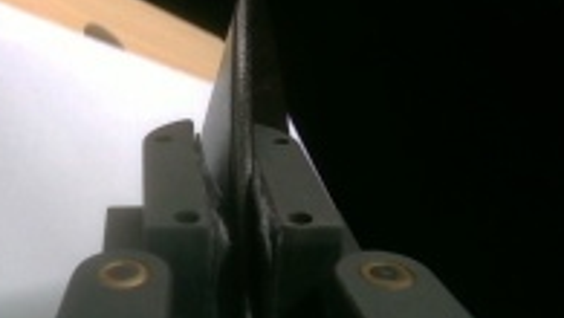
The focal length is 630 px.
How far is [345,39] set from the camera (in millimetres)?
1478

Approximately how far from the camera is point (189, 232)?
81 mm

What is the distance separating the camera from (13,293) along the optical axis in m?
0.243

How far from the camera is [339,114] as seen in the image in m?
1.495

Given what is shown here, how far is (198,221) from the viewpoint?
0.272 feet

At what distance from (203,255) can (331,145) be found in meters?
1.427

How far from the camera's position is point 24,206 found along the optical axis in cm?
27.4

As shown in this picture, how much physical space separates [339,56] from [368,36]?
0.076 m

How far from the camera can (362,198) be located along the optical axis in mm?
1504

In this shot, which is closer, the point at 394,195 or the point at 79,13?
the point at 79,13

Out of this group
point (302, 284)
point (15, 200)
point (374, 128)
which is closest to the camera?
point (302, 284)

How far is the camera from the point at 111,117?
0.379 metres

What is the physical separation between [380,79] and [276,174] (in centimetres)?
140.4

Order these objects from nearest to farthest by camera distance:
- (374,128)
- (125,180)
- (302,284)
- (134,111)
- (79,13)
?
(302,284) → (125,180) → (134,111) → (79,13) → (374,128)

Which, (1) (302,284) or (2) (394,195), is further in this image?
(2) (394,195)

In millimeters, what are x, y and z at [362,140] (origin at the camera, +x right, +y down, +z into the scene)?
(176, -44, 1486)

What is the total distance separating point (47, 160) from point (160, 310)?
26.2 centimetres

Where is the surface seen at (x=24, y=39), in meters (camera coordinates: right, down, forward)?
(-0.148, -0.070, 0.341)

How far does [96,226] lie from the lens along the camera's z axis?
1.023ft

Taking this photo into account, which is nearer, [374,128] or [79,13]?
[79,13]

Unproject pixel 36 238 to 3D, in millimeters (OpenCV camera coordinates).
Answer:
(-111, 37, 270)

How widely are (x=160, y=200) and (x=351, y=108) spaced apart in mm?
1417

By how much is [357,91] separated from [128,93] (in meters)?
1.107
